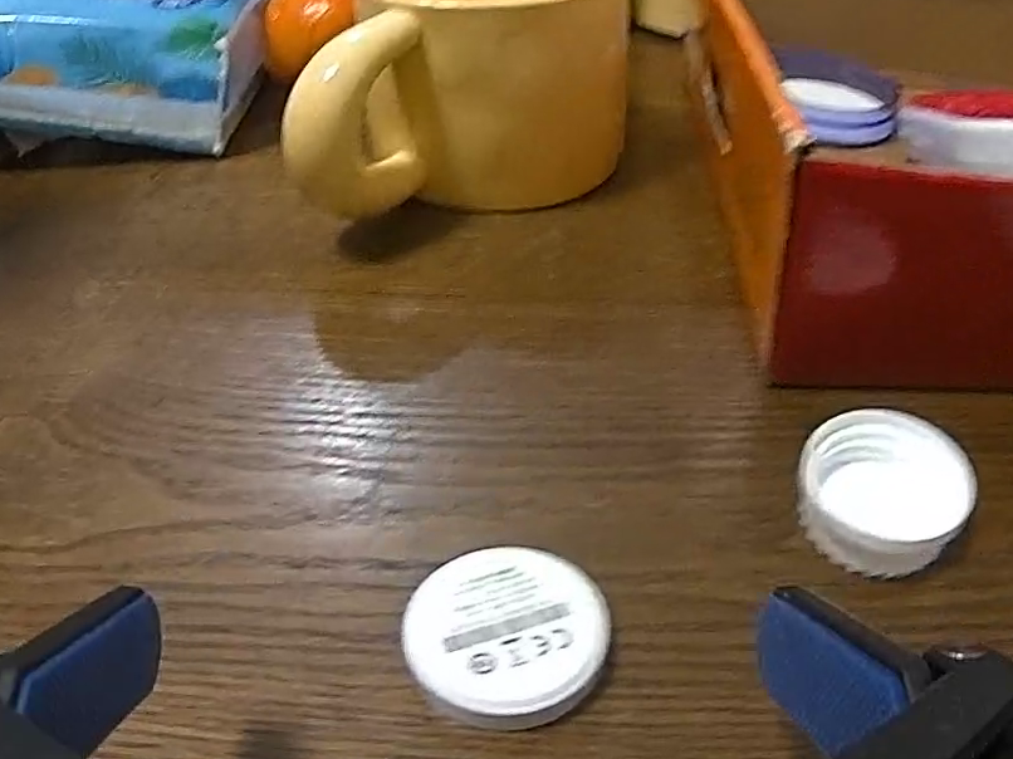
### Jaw opening for the white disc lid @ (503,628), in mm? Leave out the unit.
41

### Which is more close to camera, the white disc lid @ (503,628) or the yellow mug?
white disc lid

